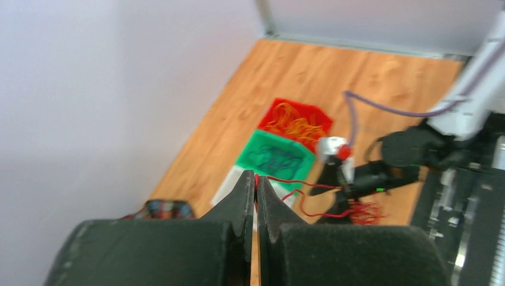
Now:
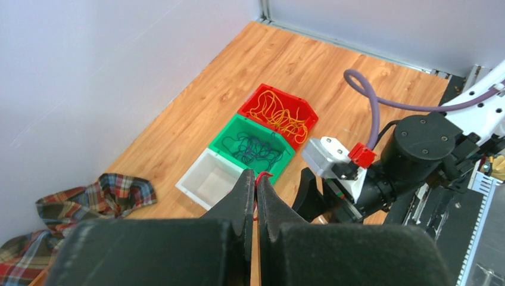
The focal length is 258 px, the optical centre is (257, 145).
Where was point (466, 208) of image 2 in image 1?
[498, 189]
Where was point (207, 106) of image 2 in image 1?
[229, 125]
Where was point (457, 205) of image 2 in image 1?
[487, 187]
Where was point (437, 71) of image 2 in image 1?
[448, 54]
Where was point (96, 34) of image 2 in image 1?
[126, 81]
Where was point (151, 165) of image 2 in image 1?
[187, 187]
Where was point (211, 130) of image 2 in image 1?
[236, 148]
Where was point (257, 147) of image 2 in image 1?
[280, 157]
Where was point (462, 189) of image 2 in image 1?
[489, 170]
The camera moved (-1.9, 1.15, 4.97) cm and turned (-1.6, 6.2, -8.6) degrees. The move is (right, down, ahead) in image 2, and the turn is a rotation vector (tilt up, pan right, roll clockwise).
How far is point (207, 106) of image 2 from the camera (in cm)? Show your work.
In image 1: (229, 125)
Lens distortion: small
Without the rotation = (229, 125) rotated by (1.6, -6.2, 8.6) degrees = (204, 111)
Shift in y = 111 − 106 = 5 px, too small to triangulate
Estimated depth ≈ 81.5 cm
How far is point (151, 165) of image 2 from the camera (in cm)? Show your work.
In image 1: (187, 187)
Lens distortion: small
Without the rotation = (187, 187) rotated by (1.6, -6.2, 8.6) degrees = (151, 168)
Shift in y = 168 − 165 = 3 px, too small to triangulate
Estimated depth ≈ 73.4 cm
